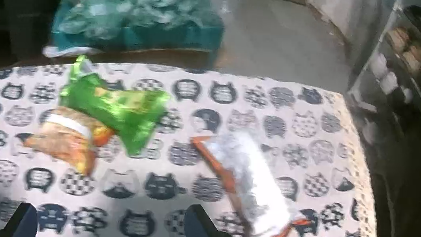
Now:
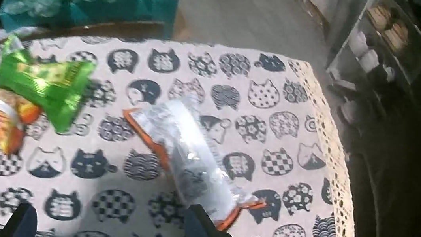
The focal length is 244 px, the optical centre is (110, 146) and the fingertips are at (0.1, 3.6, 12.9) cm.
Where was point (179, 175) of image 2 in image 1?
[247, 198]
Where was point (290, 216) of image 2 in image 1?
[326, 231]
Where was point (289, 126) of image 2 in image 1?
[325, 153]
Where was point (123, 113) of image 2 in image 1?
[191, 140]
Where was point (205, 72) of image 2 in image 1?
[257, 104]
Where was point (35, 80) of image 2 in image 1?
[114, 105]
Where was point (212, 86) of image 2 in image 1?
[264, 117]
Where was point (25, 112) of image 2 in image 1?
[99, 134]
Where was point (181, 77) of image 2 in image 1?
[238, 108]
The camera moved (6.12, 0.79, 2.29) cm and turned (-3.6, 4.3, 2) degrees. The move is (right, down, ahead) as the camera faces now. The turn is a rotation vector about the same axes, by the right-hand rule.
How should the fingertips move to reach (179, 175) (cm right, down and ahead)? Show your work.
Match in image 1: (247, 198)
Lens distortion: too large to triangulate
Estimated depth ≈ 20.0 cm
Right of the camera ≈ 5.8 cm
Down from the camera ≈ 2.5 cm
From the fingertips = (right, down, depth) - fingertips = (5.8, 2.5, 20.0) - (0.1, 3.6, 12.9) = (5.7, -1.1, 7.1) cm
Is that point where the fingertips would close? no
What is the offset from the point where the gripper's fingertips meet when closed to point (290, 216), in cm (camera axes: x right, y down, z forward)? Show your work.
Match in image 1: (326, 231)
Lens distortion: too large to triangulate
Estimated depth ≈ 19.9 cm
Right of the camera ≈ 19.1 cm
Down from the camera ≈ 7.4 cm
From the fingertips = (right, down, depth) - fingertips = (19.1, 7.4, 19.9) - (0.1, 3.6, 12.9) = (19.0, 3.8, 7.0) cm
Is that point where the fingertips would close? no
